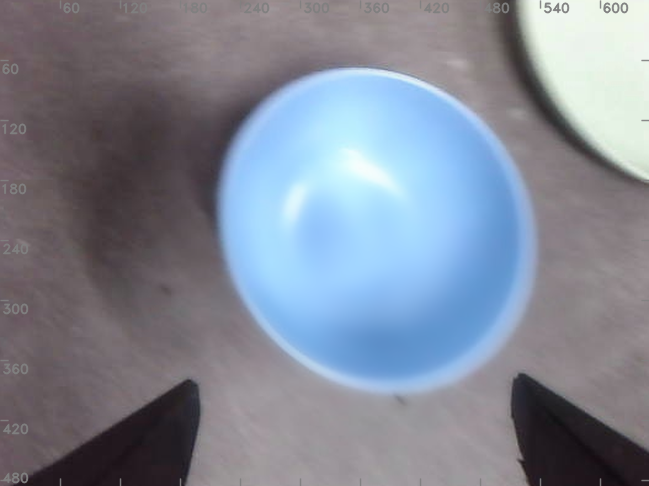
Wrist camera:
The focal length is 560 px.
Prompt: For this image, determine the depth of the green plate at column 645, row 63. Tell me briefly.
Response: It's 13.6 inches away.

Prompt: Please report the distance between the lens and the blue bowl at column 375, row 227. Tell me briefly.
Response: Its depth is about 11.2 inches.

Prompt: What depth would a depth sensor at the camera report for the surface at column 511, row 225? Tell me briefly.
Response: 10.1 inches or so.

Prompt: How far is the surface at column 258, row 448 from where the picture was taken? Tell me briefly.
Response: Looks like 10.2 inches.

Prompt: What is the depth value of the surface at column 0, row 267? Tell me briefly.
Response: Roughly 10.1 inches from the viewpoint.

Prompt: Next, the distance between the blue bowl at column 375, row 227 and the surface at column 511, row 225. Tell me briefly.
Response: Approximately 2.7 inches.

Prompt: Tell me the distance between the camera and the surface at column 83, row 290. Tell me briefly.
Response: I'd estimate 10.2 inches.

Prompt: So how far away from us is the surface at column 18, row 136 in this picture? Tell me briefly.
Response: I'd say 10.6 inches.

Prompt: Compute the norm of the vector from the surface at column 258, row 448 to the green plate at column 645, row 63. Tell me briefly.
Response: Around 12.8 inches, point to point.

